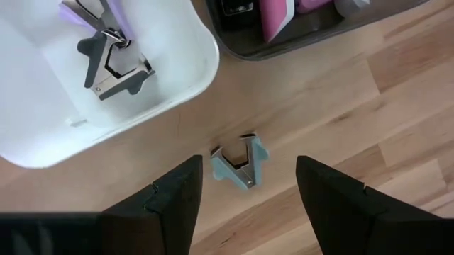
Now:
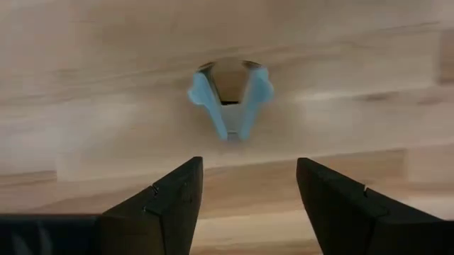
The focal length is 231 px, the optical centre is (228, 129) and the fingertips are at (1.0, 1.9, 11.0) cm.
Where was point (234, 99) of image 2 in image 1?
[244, 160]
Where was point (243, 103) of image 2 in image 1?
[251, 163]
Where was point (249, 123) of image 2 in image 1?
[259, 173]
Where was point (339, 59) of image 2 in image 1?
[305, 101]
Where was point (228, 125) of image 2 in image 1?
[245, 179]
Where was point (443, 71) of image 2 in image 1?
[377, 83]
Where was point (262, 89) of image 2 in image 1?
[261, 152]
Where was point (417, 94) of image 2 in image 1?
[369, 104]
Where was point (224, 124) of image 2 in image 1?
[242, 181]
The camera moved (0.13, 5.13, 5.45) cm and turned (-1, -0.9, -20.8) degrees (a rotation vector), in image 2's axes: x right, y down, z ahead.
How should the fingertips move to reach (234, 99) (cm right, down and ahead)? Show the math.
In image 1: (244, 160)
Lens distortion: small
With the camera's turn undone = (244, 160) rotated by (1, 0.9, 20.8) degrees = (236, 160)
Shift in y = 160 − 99 = 61 px
Pixels from centre = 160 − 129 = 31 px
Depth = (focal length × move down − pixels from centre × move ahead) ÷ shift = (231 × 5.13 − 31 × 5.45) ÷ 61 = (1185.03 − 168.95) ÷ 61 = 1016.08 ÷ 61 = 16.7 cm
Right of the camera = (x − centre x) × depth ÷ focal length = (234 − 228) × 16.7 ÷ 231 = 0.4 cm
Down from the camera = (y − centre y) × depth ÷ focal length = (99 − 129) × 16.7 ÷ 231 = -2.2 cm
Offset = (right, down, depth) − fingertips = (0.4, -2.2, 16.7) − (1.0, 1.9, 11.0) = (-0.6, -4.1, 5.7) cm
Is that point where the fingertips would close? no
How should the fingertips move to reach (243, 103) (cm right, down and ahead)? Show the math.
In image 1: (251, 163)
Lens distortion: small
With the camera's turn undone = (251, 163) rotated by (1, 0.9, 20.8) degrees = (242, 166)
Shift in y = 166 − 103 = 63 px
Pixels from centre = 166 − 129 = 37 px
Depth = (focal length × move down − pixels from centre × move ahead) ÷ shift = (231 × 5.13 − 37 × 5.45) ÷ 63 = (1185.03 − 201.65) ÷ 63 = 983.38 ÷ 63 = 15.6 cm
Right of the camera = (x − centre x) × depth ÷ focal length = (243 − 228) × 15.6 ÷ 231 = 1.0 cm
Down from the camera = (y − centre y) × depth ÷ focal length = (103 − 129) × 15.6 ÷ 231 = -1.8 cm
Offset = (right, down, depth) − fingertips = (1.0, -1.8, 15.6) − (1.0, 1.9, 11.0) = (0.0, -3.7, 4.6) cm
Is that point where the fingertips would close? no
